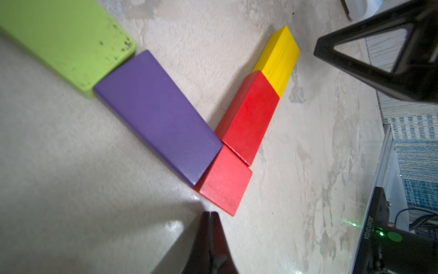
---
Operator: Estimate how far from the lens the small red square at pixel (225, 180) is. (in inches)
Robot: 3.5
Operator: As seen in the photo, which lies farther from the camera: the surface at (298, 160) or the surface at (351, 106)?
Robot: surface at (351, 106)
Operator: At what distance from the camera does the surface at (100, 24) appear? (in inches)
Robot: 2.4
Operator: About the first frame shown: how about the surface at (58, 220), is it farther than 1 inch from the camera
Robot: Yep
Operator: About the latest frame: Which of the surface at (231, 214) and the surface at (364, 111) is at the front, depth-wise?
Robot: surface at (231, 214)
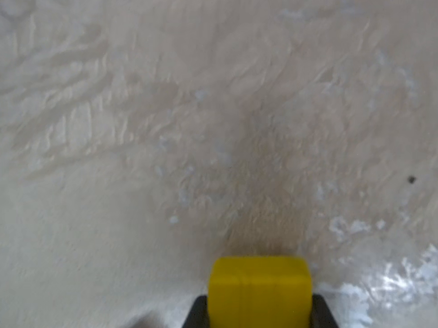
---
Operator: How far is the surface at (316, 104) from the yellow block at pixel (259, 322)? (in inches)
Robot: 2.5
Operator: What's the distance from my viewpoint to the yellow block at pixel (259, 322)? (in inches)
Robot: 3.3
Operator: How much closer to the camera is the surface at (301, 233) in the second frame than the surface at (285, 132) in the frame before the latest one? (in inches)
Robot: 1.9
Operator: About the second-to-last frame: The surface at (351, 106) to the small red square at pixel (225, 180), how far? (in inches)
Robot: 11.5
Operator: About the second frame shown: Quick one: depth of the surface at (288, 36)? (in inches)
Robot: 3.7
